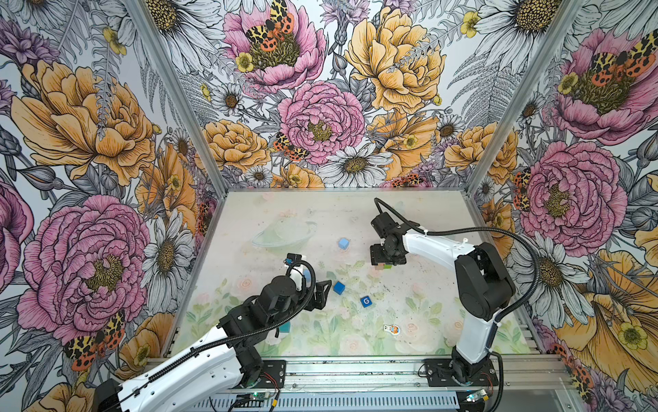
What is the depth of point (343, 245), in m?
1.006
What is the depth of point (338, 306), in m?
0.888
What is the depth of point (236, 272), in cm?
97.2
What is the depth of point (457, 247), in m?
0.559
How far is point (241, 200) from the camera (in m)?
1.210
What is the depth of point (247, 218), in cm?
113.0
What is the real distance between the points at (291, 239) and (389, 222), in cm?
44.9
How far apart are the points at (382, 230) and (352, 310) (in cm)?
30.7
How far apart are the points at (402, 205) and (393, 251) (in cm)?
45.6
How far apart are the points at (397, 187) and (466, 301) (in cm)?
81.4
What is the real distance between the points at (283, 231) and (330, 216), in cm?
21.0
